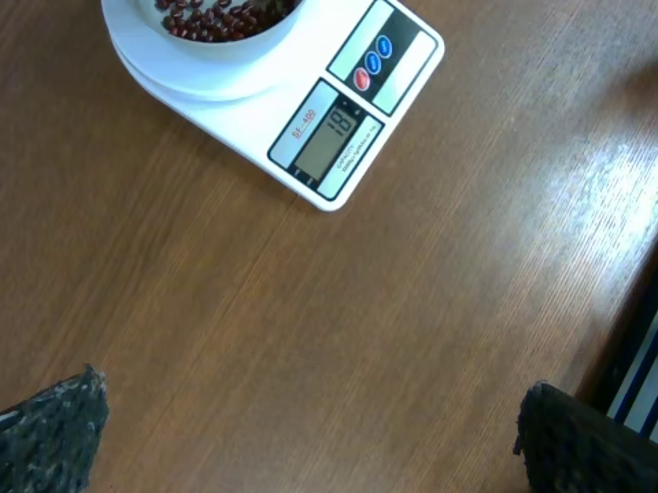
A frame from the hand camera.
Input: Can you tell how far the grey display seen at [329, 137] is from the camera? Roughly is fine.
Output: 31 centimetres
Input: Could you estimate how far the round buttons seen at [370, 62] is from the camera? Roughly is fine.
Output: 31 centimetres
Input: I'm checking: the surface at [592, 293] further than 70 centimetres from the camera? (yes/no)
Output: no
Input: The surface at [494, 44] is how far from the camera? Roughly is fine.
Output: 34 centimetres
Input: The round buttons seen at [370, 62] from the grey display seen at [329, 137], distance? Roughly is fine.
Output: 6 centimetres
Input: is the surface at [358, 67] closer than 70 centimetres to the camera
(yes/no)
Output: yes
